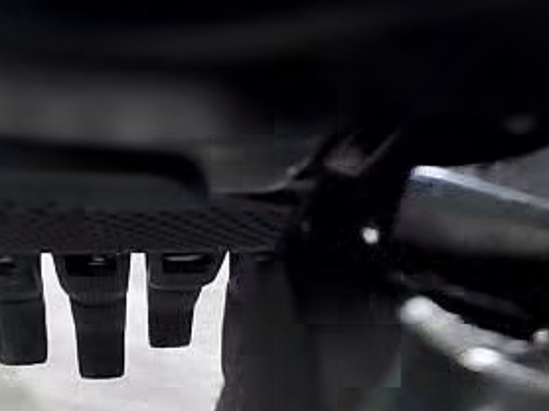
Q: Could you figure out which of the surface at <172, 242> and the surface at <423, 390> is farther away?
A: The surface at <172, 242>
Q: Estimate depth: the surface at <4, 194>. (in cm)
A: 7.0 centimeters
Q: Looking at this photo, what's the depth of the surface at <273, 212>, in cm?
A: 7.6 centimeters
Q: How far into the scene is the surface at <34, 188>, counting from the camera, in cm?
A: 6.9 centimeters
Q: Can you tell how far the surface at <291, 346> is from the camera, in cm?
A: 6.4 centimeters
Q: how far between the surface at <172, 242> and the surface at <291, 346>
(in cm)
A: 2.8 centimeters
Q: Along the viewing direction, how far away is the surface at <30, 232>, in cm?
A: 8.3 centimeters
